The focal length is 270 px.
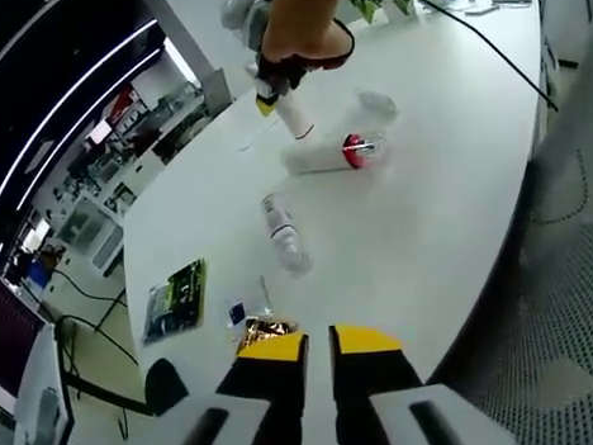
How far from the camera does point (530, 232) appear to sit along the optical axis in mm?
171

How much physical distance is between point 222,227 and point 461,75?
0.524 m

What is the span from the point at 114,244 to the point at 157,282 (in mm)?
1587

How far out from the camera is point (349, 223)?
30.3 centimetres

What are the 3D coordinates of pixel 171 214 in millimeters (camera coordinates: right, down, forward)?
(-318, -15, 628)

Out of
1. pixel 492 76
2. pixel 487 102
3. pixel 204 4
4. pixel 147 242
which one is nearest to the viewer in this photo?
pixel 487 102

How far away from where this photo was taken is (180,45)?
246.6cm

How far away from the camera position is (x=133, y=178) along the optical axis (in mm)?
2057

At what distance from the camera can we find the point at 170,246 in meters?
0.519

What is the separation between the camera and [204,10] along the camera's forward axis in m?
2.118

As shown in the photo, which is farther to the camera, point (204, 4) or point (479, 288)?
point (204, 4)

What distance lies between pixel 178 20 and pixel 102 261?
248.2 cm

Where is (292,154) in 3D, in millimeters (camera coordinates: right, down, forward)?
(-8, -106, 407)

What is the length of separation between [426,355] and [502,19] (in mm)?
961

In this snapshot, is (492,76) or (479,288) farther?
(492,76)

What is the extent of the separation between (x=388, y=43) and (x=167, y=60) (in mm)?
5457

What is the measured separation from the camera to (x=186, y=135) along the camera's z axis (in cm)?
278.4

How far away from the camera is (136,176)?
2.067 meters

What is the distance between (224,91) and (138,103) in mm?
3771

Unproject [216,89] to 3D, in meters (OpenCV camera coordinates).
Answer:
(-0.719, -1.130, 2.035)

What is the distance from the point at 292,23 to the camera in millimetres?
195

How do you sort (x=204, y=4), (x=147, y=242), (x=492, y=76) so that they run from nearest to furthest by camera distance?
(x=492, y=76)
(x=147, y=242)
(x=204, y=4)

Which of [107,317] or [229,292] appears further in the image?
[107,317]
